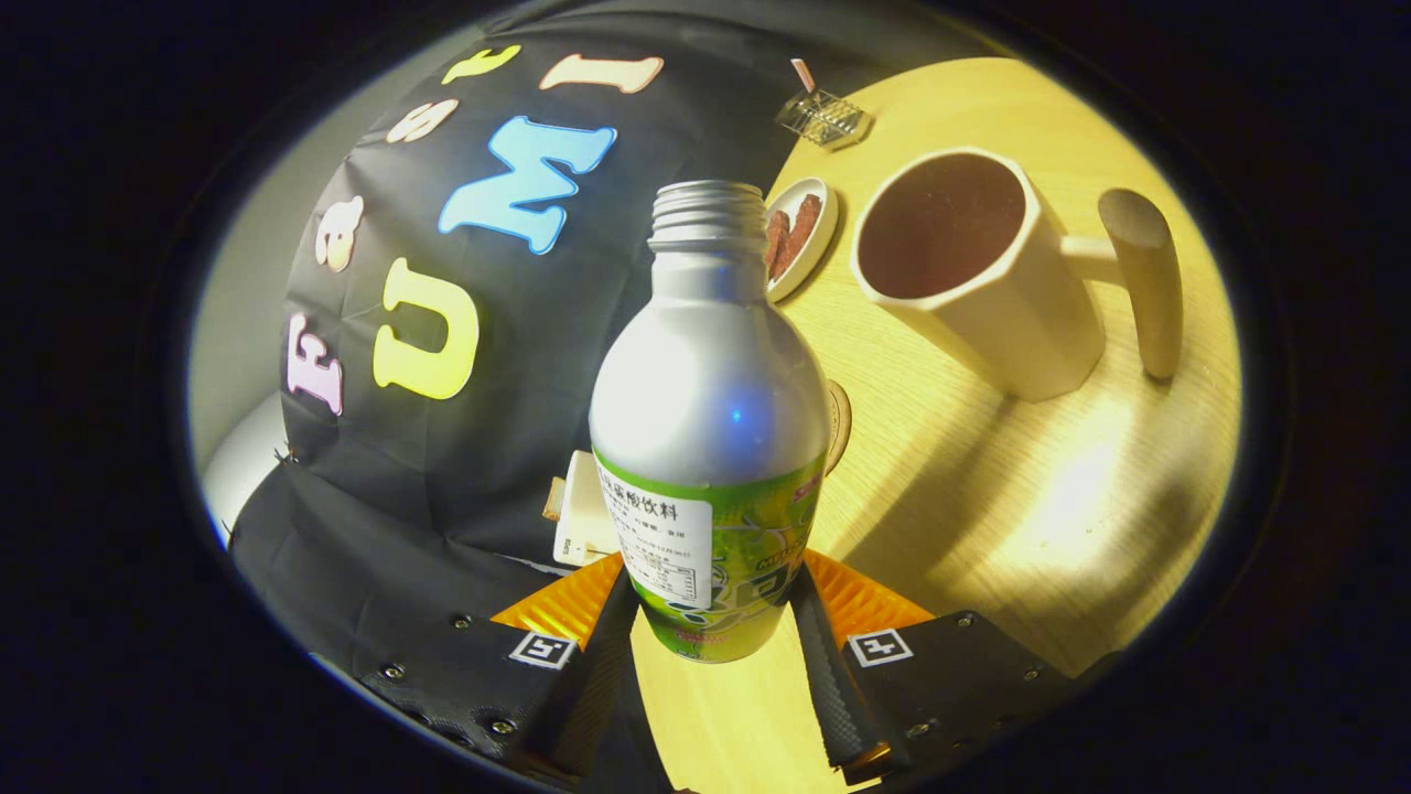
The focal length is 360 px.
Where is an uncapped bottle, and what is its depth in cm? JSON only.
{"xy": [711, 419], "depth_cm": 7.0}
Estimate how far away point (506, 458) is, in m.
0.684
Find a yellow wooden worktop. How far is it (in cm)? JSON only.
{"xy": [991, 496], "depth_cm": 14.5}
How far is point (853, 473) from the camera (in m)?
0.244
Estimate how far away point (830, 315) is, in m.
0.319
